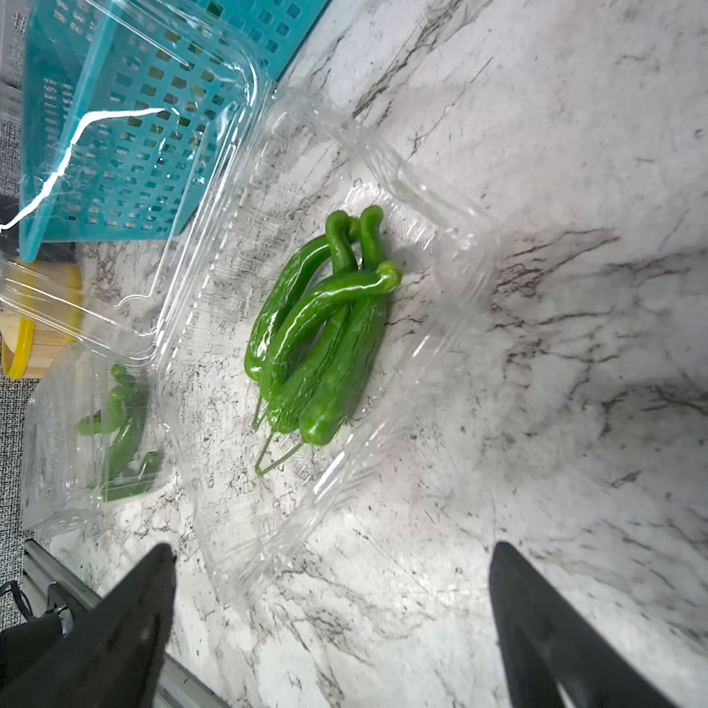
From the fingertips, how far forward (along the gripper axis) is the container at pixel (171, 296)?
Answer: 0.277m.
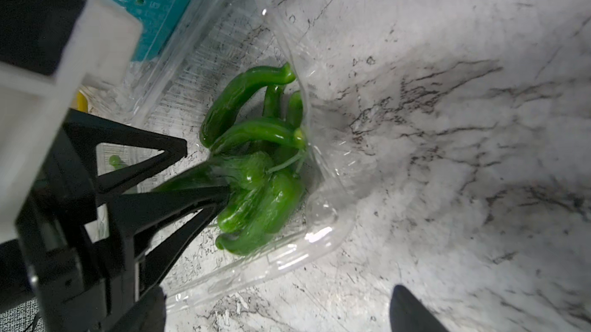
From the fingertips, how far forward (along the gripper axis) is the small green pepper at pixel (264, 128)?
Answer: 0.085m.
